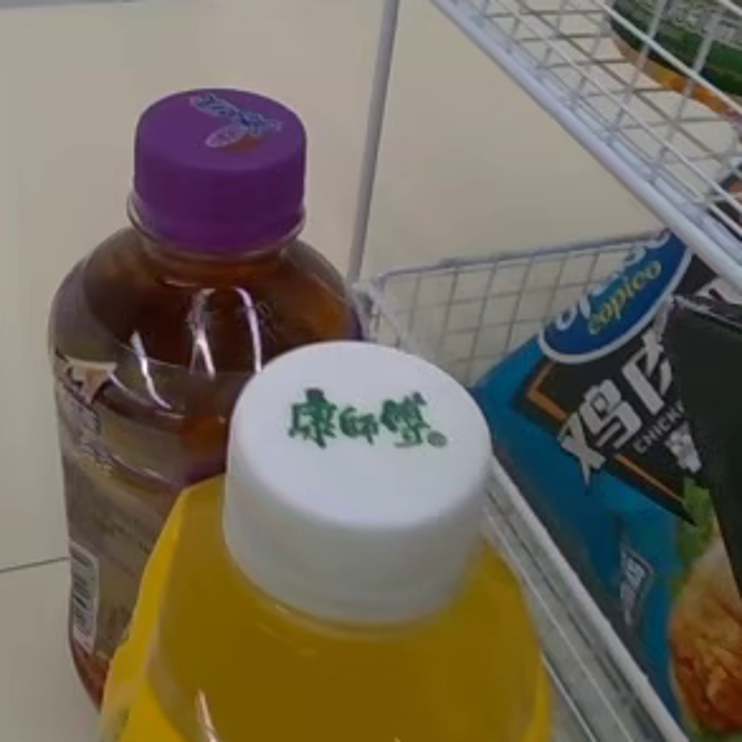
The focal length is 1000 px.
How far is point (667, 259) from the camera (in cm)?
26.0
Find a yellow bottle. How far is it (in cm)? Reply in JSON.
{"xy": [327, 674], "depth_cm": 10.8}
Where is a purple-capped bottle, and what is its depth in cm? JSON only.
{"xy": [203, 289], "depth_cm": 17.4}
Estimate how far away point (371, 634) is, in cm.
10.7
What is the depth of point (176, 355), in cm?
17.3
